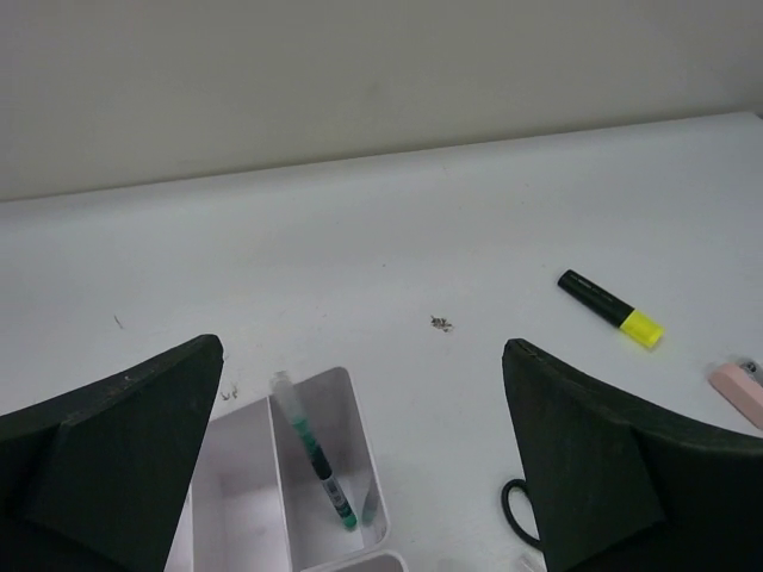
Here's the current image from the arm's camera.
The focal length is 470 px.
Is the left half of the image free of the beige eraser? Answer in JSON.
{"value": "yes"}
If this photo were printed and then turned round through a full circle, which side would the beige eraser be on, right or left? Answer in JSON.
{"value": "right"}
